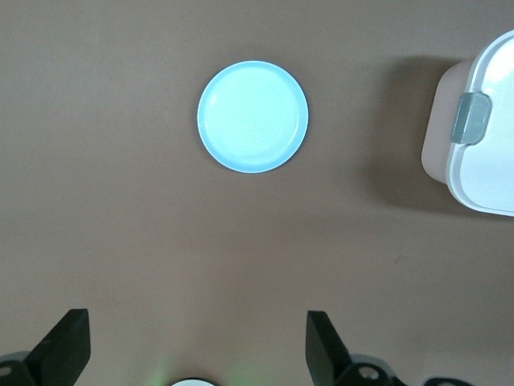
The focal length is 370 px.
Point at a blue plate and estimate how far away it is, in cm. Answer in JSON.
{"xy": [252, 119], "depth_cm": 62.7}
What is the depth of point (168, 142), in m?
0.65
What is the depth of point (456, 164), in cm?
48.5
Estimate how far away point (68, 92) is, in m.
0.64
